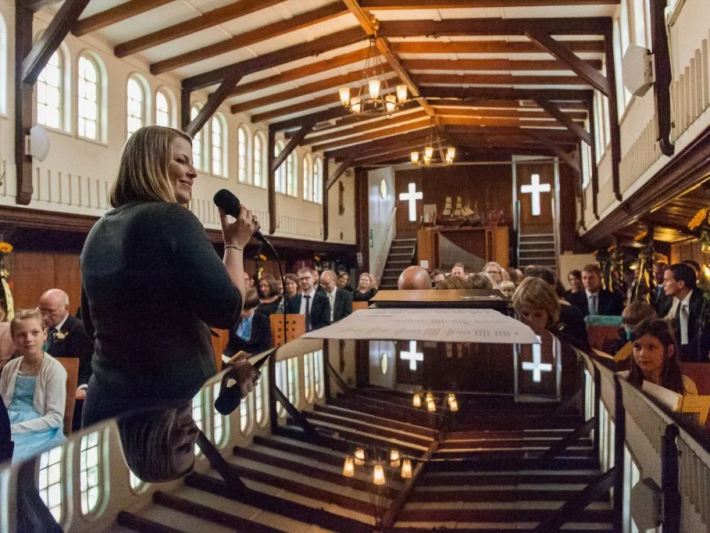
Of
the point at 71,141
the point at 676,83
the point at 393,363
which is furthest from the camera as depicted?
the point at 71,141

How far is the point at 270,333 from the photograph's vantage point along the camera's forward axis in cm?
471

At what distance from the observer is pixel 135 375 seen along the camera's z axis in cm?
132

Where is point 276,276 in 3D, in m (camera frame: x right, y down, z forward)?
(-2.09, 0.26, 15.70)

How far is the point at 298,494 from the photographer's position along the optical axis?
524mm

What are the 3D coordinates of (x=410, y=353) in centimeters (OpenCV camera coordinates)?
(13, 21, 141)

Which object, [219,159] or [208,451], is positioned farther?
[219,159]

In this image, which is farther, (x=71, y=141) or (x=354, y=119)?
(x=354, y=119)

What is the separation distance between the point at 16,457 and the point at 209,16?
23.9 ft

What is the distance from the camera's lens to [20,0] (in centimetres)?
744

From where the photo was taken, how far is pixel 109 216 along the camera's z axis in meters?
1.42

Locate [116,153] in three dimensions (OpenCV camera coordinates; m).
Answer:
(-3.78, -1.79, 9.39)

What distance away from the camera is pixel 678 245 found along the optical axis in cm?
1097

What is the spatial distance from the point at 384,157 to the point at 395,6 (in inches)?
385

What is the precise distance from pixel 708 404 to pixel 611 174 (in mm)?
9275

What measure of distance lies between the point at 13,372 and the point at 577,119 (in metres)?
13.2

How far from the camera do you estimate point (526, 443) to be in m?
0.67

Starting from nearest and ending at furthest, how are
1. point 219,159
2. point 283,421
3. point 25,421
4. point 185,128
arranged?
1. point 283,421
2. point 25,421
3. point 185,128
4. point 219,159

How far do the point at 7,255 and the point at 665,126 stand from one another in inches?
326

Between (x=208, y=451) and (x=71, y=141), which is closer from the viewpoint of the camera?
(x=208, y=451)

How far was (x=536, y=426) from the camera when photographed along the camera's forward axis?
0.77 m

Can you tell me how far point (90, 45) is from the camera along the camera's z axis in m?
8.82

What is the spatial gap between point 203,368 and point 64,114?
854 centimetres
